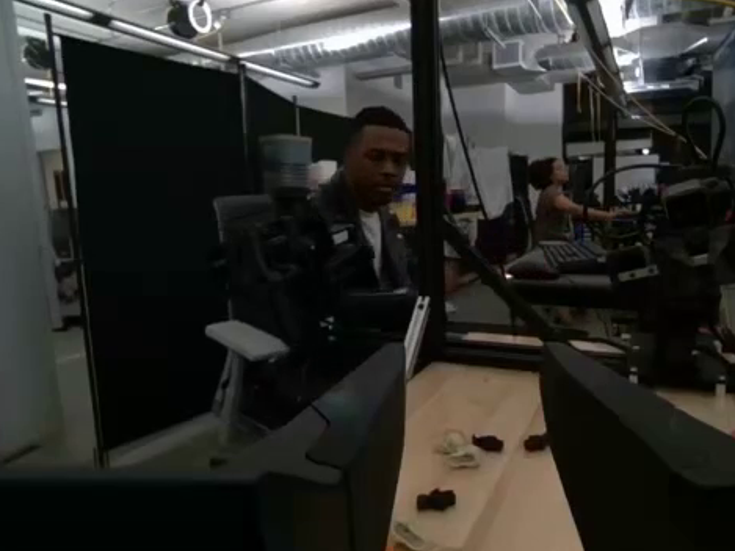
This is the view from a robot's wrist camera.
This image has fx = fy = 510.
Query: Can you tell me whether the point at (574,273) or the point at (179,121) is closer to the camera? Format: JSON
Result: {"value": "point at (574,273)"}
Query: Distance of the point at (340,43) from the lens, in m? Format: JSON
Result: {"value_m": 3.19}
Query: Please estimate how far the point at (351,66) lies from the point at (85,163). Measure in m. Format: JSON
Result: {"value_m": 2.19}
